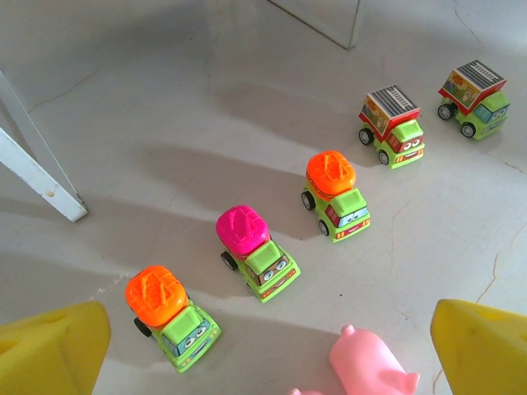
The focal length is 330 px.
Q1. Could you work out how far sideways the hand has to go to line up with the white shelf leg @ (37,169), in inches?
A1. About 5.1 inches to the left, I think.

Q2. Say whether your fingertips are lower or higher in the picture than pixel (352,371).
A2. In the picture, the fingertips appear higher than pixel (352,371).

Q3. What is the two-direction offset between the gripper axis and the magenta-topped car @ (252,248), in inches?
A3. Move 0.3 inches to the left and 1.2 inches down.

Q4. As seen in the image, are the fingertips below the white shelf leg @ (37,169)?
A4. Yes.

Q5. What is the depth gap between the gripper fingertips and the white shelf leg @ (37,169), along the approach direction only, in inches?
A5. 3.8 inches or so.

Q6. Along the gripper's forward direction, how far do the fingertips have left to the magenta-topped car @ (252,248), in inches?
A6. 3.1 inches or so.

